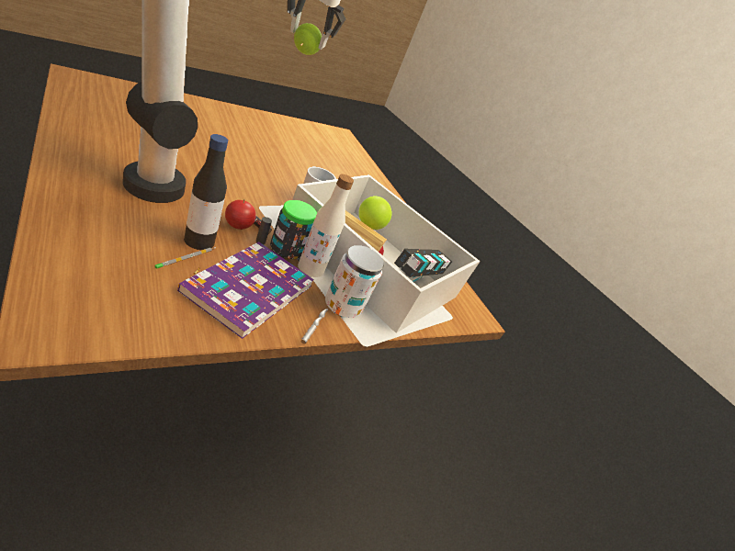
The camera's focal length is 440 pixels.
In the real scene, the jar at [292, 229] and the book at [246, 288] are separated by 169 mm, point to point.
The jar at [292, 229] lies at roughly 920 mm from the camera.
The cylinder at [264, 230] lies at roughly 953 mm from the camera.
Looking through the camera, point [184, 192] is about 1000 mm away.
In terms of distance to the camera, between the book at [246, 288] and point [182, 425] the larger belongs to point [182, 425].
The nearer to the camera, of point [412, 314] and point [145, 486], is point [412, 314].
